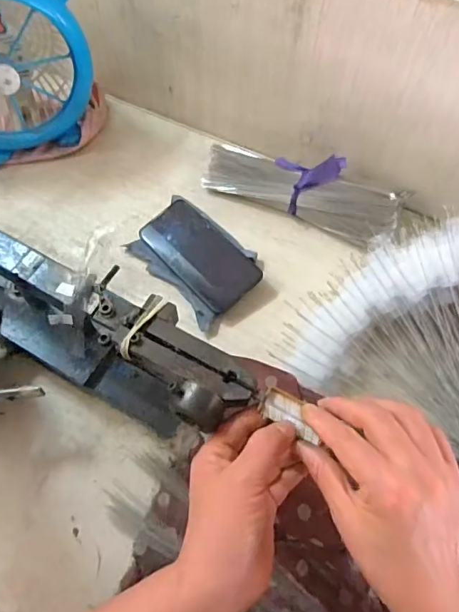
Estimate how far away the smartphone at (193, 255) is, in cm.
57.8
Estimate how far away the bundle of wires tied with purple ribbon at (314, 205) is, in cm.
60.0
